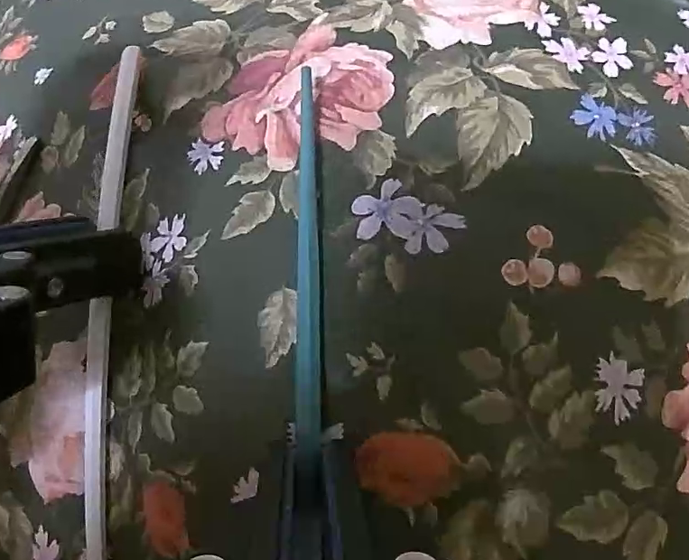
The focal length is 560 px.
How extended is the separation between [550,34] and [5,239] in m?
0.18

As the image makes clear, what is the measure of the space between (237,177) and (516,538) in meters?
0.12

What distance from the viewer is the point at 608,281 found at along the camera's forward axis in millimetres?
126

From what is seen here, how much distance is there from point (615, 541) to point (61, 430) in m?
0.15

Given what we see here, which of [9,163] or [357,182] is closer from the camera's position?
[357,182]

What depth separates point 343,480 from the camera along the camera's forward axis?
0.10 m

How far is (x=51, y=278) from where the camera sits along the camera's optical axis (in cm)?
12.4

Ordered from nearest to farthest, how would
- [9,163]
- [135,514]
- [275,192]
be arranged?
[135,514] → [275,192] → [9,163]

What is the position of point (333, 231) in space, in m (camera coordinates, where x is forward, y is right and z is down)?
(0.144, -0.003, -0.013)

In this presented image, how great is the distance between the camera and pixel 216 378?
0.14m

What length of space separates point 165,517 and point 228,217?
0.277 feet

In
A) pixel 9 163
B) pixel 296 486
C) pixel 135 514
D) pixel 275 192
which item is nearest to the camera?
pixel 296 486

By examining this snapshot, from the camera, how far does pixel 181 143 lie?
175 millimetres

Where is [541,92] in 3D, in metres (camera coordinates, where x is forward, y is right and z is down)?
(0.154, 0.060, -0.057)

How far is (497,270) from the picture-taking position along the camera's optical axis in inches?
5.16

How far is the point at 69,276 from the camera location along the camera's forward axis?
130 mm

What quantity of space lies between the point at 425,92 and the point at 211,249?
79mm

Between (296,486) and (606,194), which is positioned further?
(606,194)

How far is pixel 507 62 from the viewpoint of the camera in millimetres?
161

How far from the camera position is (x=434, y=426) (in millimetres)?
120

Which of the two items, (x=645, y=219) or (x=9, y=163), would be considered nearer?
(x=645, y=219)

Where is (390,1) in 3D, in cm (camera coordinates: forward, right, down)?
(18.1, 1.8, -10.0)
